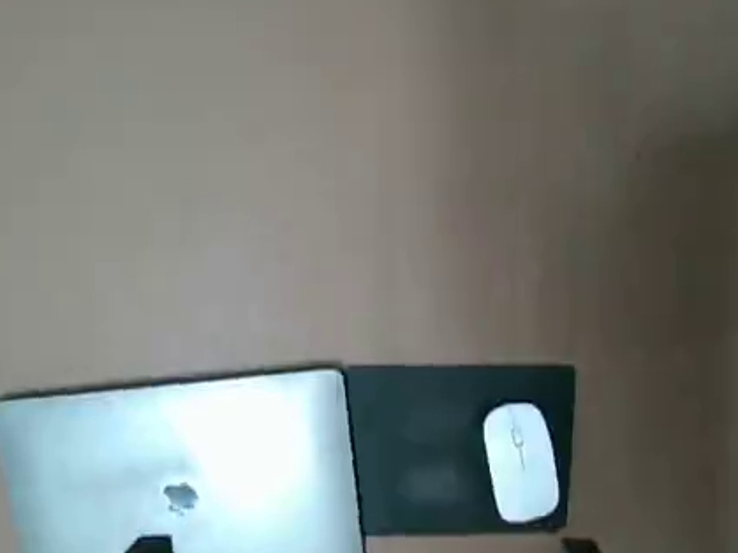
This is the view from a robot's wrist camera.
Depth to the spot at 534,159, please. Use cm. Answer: 57.4 centimetres.
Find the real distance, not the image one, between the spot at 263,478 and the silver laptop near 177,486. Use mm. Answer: 76 millimetres.
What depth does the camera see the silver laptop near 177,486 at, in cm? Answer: 59.7 centimetres.
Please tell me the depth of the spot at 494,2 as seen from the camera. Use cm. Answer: 55.9 centimetres.
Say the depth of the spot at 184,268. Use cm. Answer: 58.5 centimetres.
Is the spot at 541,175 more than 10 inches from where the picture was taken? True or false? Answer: True.
